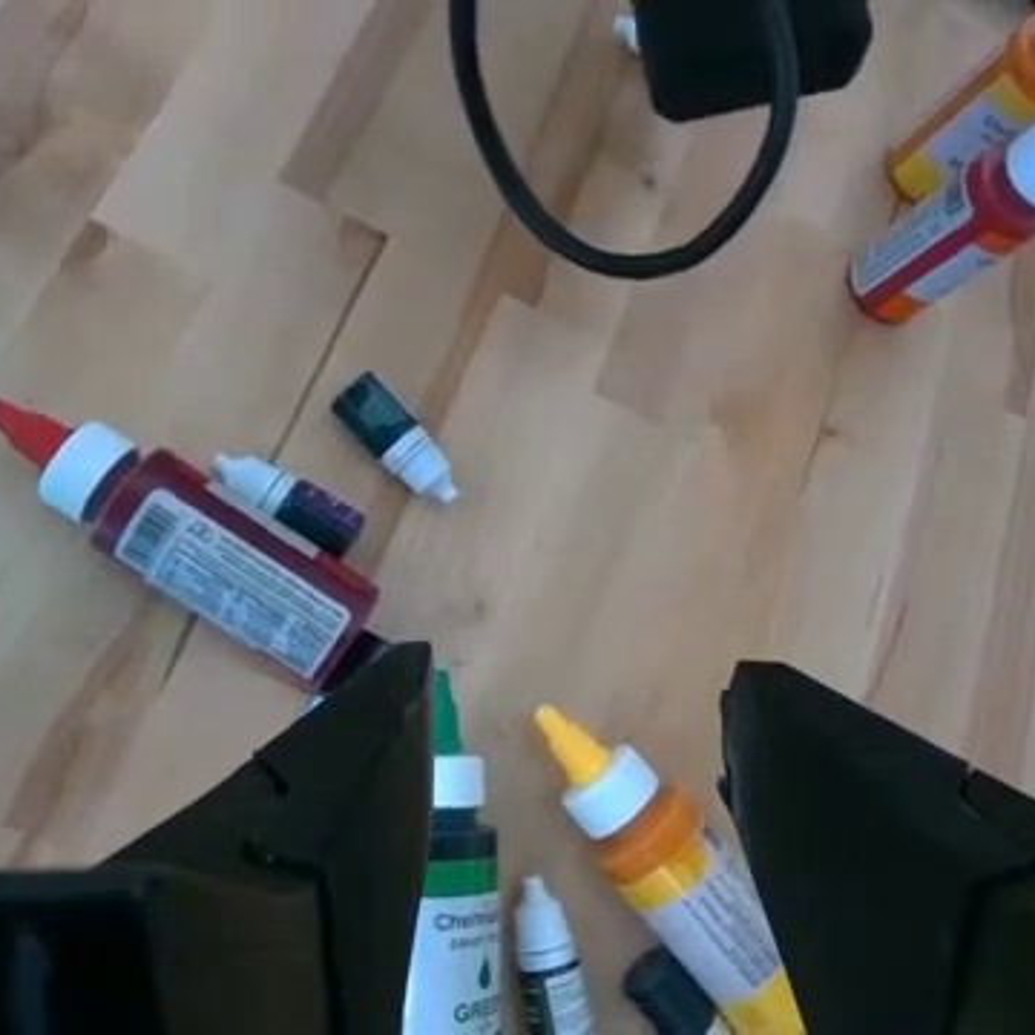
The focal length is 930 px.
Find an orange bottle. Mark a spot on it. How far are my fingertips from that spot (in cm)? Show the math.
Where the fingertips would meet: at (591, 689), depth ≈ 11.0 cm
Orange bottle: at (674, 866), depth ≈ 26.7 cm
Forward = object depth − fingertip depth = 26.7 − 11.0 = 15.7 cm
Right of the fingertips ≈ 3.9 cm
Down from the fingertips ≈ 7.9 cm
Total distance = √(forward² + right² + down²) = √(15.7² + 3.9² + 7.9²) = 18.0 cm
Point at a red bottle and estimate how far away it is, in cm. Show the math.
Position in the image: (219, 559)
Edges: (141, 572), (203, 475)
Apparent span = √((203 − 141)² + (572 − 475)²) = 115 px
Actual span ≈ 3.1 cm
Distance = focal length × actual span ÷ apparent span = 930 × 3.1 ÷ 115 = 25.1 cm
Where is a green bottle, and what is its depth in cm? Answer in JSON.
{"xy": [455, 964], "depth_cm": 24.5}
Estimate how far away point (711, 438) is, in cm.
34.4
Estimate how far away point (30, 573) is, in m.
0.27
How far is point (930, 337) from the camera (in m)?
0.38
